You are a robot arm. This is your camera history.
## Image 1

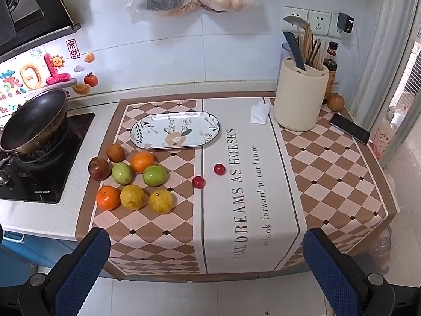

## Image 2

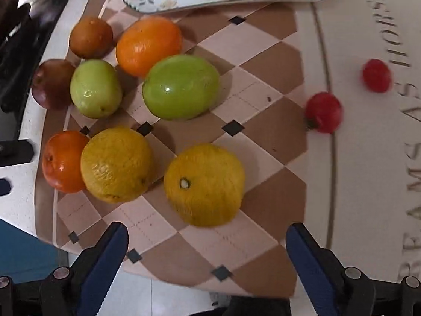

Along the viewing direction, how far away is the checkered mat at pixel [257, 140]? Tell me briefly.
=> Close to 19 cm.
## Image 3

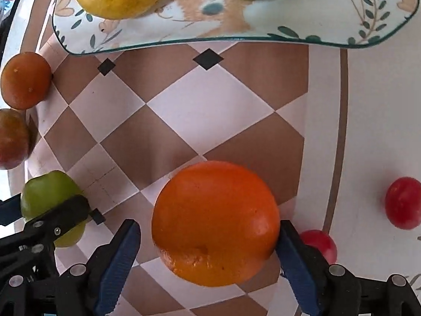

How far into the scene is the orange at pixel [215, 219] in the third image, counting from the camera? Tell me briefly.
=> Roughly 9 cm from the viewpoint.
